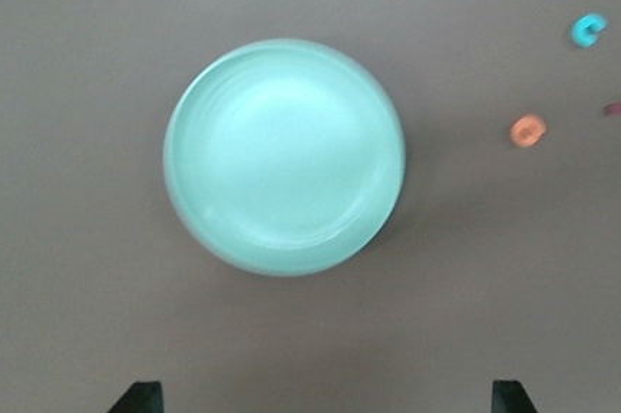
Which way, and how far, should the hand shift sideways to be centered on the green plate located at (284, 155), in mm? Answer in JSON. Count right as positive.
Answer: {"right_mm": -59}
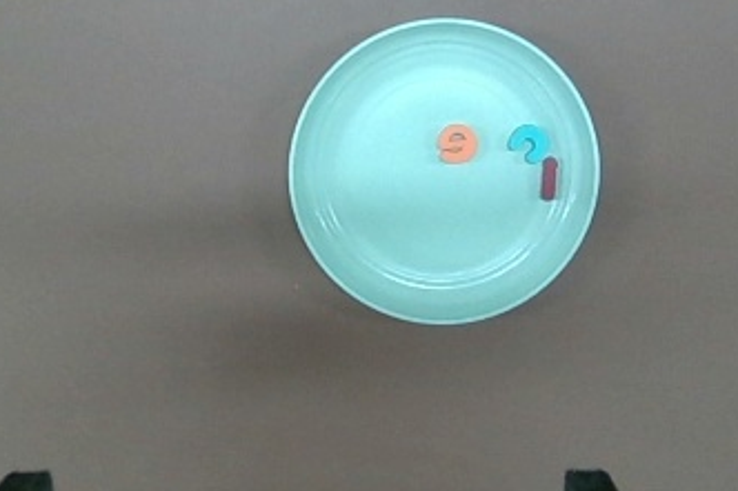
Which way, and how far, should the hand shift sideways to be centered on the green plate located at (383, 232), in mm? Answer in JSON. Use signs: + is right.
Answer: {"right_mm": 20}
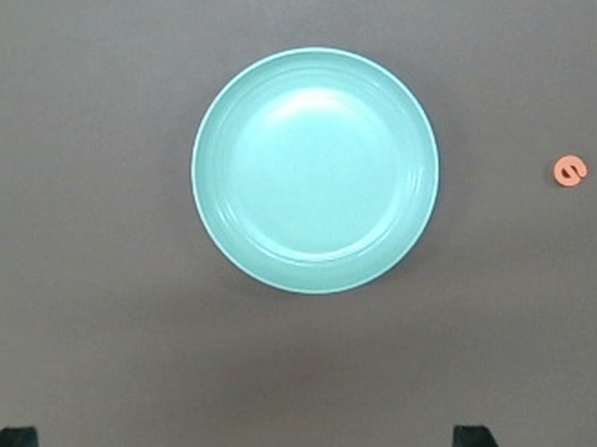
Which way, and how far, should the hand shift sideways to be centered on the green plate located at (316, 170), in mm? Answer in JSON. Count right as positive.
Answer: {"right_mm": 29}
